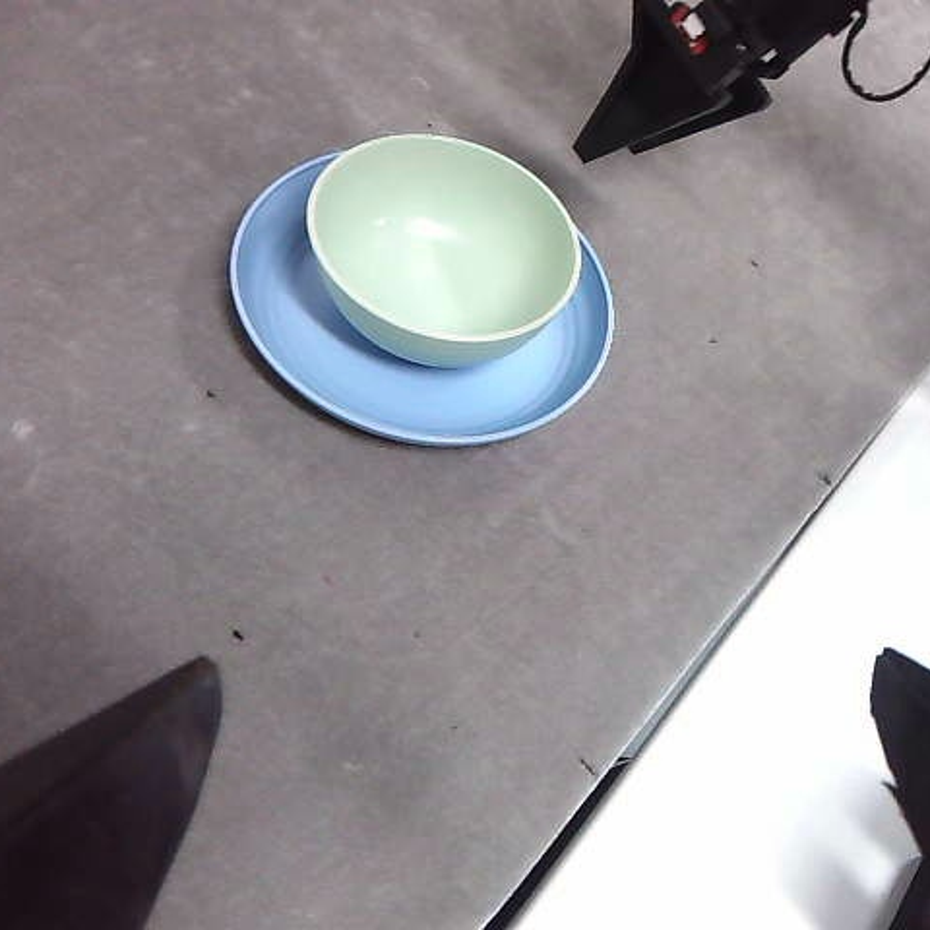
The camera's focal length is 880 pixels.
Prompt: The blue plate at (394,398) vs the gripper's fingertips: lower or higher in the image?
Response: In the image, the blue plate at (394,398) appears higher than the gripper's fingertips.

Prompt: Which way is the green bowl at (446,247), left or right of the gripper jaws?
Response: Looks like left.

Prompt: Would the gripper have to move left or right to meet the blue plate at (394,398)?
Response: For the blue plate at (394,398), it's left.

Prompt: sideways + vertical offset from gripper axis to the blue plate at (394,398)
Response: You'd move 7.9 centimeters to the left and 5.2 centimeters down.

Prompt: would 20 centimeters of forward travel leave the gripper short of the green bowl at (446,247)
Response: Yes

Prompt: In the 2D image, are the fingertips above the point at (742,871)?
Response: Yes.

